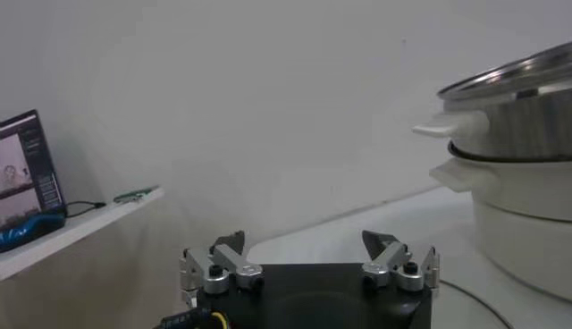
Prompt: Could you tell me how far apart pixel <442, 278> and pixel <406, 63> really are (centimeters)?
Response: 43.2 cm

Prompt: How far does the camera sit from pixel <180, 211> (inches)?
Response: 28.9 in

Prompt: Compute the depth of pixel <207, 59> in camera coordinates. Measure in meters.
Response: 0.655 m

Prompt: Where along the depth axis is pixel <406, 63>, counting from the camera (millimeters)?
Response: 606 mm

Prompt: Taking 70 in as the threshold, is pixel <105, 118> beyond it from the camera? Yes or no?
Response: No

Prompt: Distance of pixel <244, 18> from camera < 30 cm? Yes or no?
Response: No

